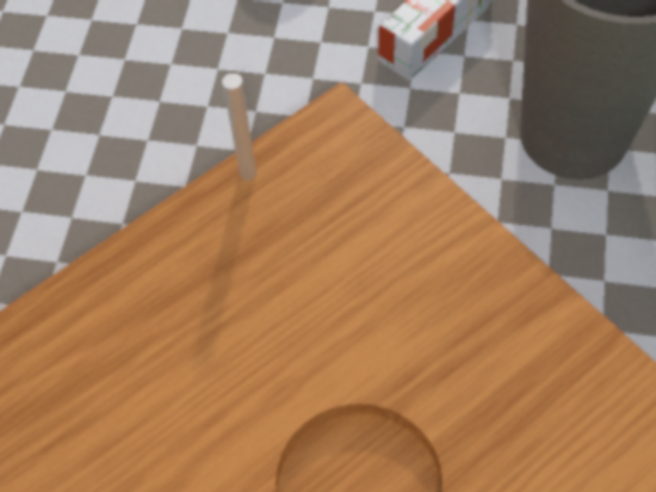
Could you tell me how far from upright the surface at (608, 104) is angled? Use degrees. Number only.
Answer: 6
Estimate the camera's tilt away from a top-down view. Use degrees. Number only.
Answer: 32
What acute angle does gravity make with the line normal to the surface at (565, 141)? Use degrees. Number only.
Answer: 84
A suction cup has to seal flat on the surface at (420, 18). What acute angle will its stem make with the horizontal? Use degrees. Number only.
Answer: 90
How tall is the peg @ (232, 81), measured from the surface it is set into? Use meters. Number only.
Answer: 0.05
